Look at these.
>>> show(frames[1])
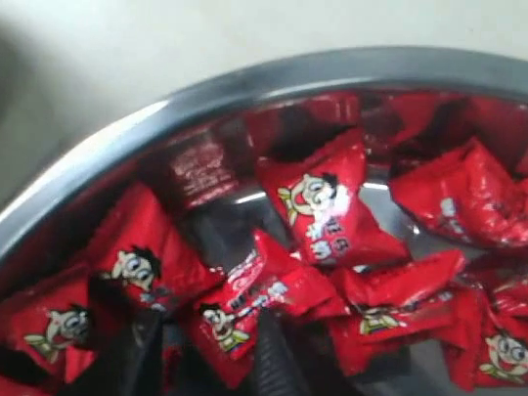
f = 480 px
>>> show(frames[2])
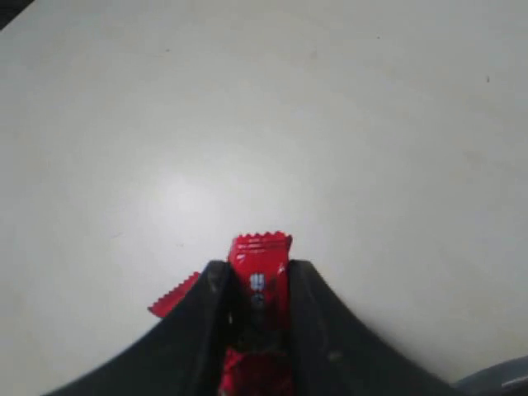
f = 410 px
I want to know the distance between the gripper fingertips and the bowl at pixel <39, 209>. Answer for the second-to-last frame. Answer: Roughly 0.052 meters
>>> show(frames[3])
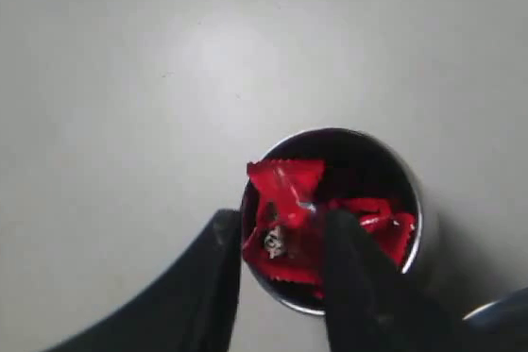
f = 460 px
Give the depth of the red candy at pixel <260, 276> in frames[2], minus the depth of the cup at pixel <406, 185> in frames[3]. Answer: -0.054 meters
